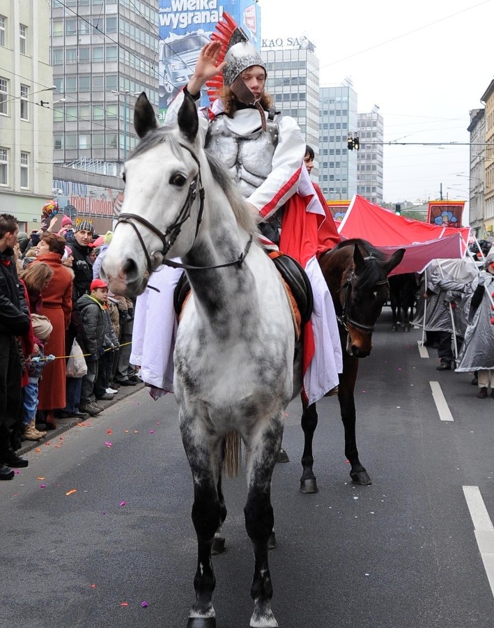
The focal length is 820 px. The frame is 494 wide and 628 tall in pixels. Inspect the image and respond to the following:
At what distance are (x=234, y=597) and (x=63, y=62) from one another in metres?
81.7

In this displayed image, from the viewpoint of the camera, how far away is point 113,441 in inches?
335

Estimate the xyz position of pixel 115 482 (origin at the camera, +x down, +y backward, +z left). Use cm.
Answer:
(144, -696, 112)

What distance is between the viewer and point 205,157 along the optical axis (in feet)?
12.3

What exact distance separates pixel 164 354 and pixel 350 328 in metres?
2.68

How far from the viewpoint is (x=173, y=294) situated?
4638mm

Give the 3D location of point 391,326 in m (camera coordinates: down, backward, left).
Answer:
(0.33, -21.24, -3.79)

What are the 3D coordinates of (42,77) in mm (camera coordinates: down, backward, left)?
(-12923, -44790, 11133)

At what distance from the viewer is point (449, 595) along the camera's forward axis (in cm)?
457

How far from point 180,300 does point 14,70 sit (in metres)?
40.9

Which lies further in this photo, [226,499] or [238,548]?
[226,499]

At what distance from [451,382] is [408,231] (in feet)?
11.6

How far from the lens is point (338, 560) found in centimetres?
513

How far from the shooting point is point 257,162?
5056 millimetres

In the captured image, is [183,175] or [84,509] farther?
[84,509]

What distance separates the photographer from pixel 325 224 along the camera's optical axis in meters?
6.80

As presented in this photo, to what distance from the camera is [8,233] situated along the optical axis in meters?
7.37

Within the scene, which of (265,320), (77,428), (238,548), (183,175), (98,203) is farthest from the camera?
(98,203)

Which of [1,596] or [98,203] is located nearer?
[1,596]

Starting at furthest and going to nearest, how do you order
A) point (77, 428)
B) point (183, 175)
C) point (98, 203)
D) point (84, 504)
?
point (98, 203) > point (77, 428) > point (84, 504) > point (183, 175)

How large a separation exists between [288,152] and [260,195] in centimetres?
36

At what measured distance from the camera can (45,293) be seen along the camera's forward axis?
347 inches

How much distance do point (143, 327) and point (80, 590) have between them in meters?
1.57
